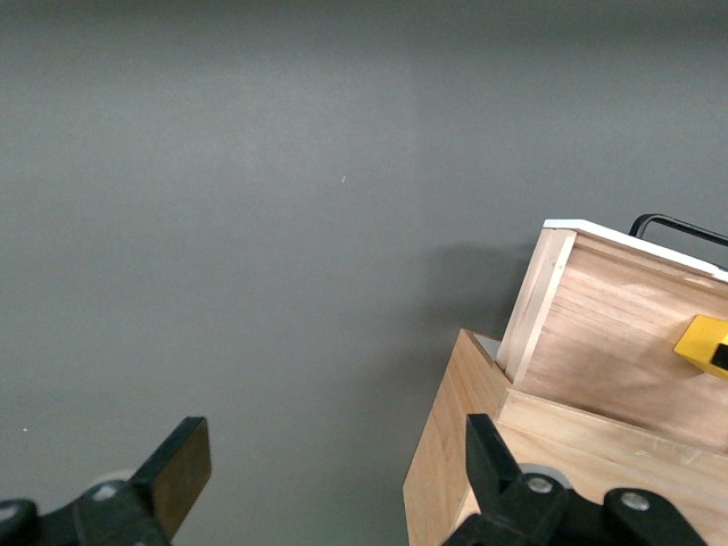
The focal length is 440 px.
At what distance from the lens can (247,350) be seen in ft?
2.02

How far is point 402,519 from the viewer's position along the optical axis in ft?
2.17

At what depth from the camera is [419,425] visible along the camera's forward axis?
24.89 inches

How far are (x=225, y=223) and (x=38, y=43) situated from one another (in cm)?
31.2

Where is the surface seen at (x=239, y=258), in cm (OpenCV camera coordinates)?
(-17.1, -2.6, 59.0)

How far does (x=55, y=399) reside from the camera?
2.067 feet

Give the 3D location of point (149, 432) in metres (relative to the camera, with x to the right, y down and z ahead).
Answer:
(-0.318, 0.226, 0.639)

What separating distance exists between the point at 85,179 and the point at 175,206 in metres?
0.12

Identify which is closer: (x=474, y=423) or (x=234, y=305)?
(x=474, y=423)

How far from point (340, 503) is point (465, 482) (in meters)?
0.30

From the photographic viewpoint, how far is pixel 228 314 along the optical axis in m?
0.60

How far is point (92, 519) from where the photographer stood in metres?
0.10

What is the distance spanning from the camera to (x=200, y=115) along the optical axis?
55.6cm

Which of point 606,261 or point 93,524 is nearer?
point 93,524

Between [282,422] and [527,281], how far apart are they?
1.285 feet

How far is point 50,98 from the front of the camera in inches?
21.78

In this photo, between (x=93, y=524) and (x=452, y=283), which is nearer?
(x=93, y=524)
